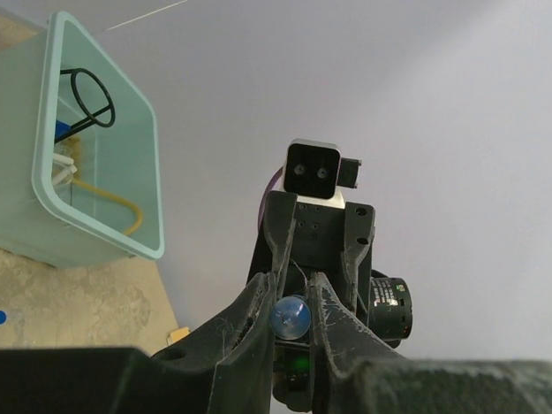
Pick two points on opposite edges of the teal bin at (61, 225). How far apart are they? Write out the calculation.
Physical size ~ 30.2 cm
Edge pixels: (47, 261), (95, 41)
Size in pixels = sqrt((95 - 47)**2 + (261 - 41)**2) = 225 px
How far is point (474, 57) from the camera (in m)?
0.71
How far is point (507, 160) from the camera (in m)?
0.73
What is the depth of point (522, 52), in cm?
70.8
